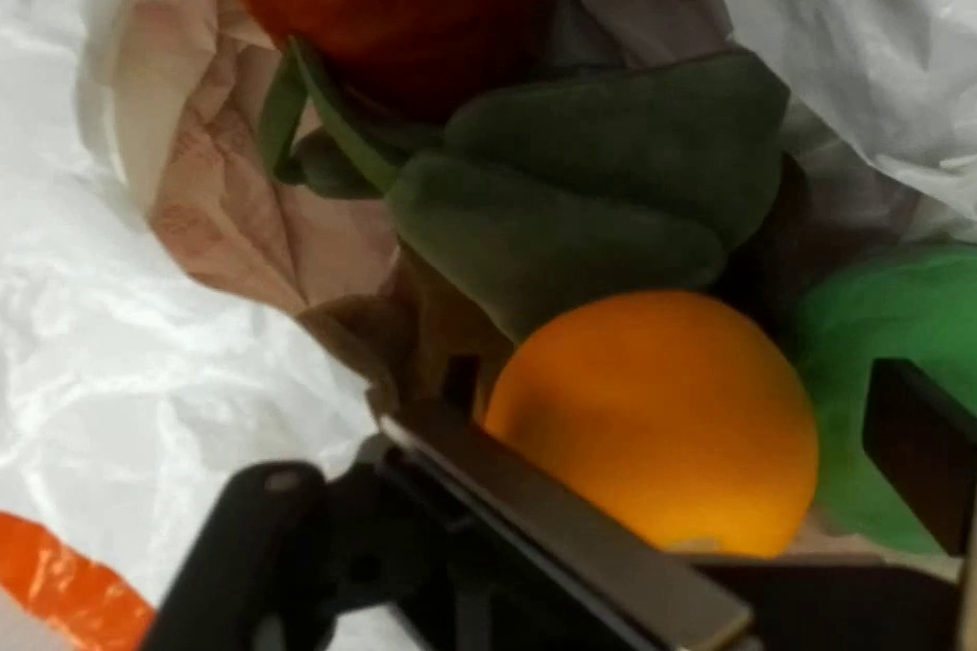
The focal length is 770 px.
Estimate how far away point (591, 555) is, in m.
0.09
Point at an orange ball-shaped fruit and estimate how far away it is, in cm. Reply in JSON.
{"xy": [656, 420], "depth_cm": 13.6}
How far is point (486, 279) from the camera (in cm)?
17.2
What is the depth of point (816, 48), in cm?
15.5
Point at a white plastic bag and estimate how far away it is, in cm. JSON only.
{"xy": [123, 360], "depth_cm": 14.8}
